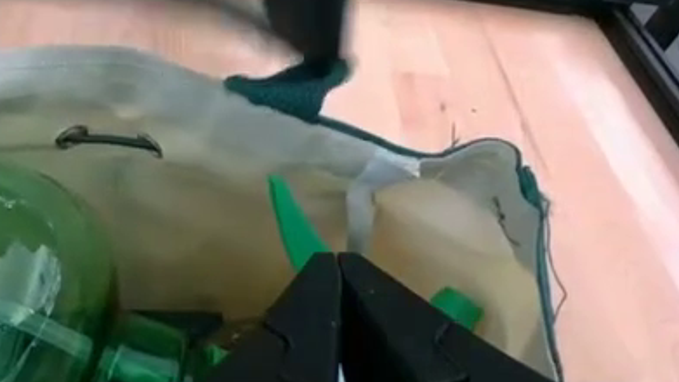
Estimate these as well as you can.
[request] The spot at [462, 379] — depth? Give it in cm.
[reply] Looking through the camera, the spot at [462, 379] is about 6.2 centimeters away.
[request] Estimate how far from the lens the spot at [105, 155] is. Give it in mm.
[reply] The camera sees the spot at [105, 155] at a depth of 154 millimeters.
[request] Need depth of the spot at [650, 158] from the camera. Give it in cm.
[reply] Relative to the camera, the spot at [650, 158] sits at a depth of 40.5 centimeters.
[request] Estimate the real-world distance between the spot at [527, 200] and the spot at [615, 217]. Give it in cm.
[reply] A straight line from the spot at [527, 200] to the spot at [615, 217] would be 25.0 centimeters long.
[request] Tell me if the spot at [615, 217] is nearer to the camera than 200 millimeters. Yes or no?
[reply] no
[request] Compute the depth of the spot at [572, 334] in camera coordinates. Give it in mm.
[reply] From where the picture was taken, the spot at [572, 334] is about 296 millimeters away.
